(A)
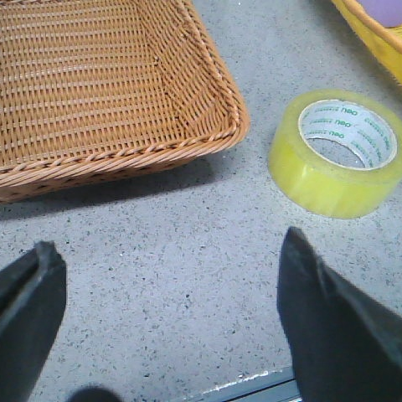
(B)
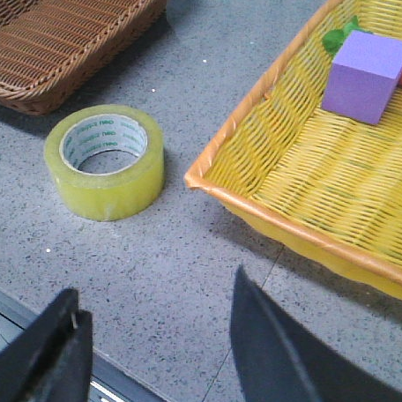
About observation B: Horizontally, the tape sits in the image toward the left.
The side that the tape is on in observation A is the right.
